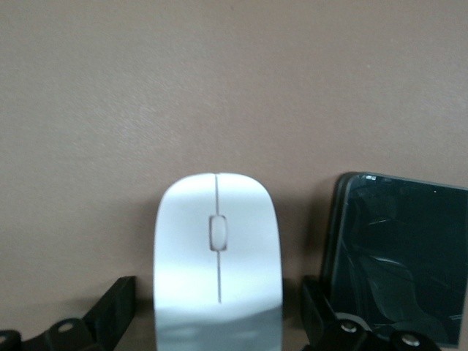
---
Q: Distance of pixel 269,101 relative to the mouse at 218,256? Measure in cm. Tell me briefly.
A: About 8.2 cm apart.
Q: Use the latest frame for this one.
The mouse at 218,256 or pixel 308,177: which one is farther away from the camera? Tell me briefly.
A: Looks like pixel 308,177.
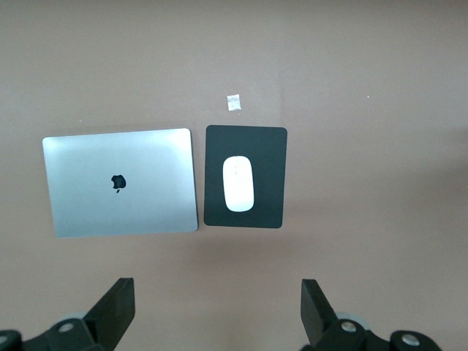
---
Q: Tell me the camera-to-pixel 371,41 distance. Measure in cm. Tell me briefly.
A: Pixel 371,41 sits about 54.0 cm away.
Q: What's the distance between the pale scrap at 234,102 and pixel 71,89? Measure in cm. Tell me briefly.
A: It comes to 32.9 cm.
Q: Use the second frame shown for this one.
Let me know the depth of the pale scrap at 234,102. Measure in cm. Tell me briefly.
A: 56.2 cm.
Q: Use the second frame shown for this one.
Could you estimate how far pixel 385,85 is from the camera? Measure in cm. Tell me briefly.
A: That's 55.0 cm.
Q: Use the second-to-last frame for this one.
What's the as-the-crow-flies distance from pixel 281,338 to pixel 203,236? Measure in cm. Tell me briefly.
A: Estimated: 6.0 cm.
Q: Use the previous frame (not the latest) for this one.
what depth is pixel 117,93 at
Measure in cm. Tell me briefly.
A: Roughly 14.2 cm.
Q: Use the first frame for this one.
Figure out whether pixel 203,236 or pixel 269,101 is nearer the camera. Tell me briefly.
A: Pretty sure it's pixel 203,236.
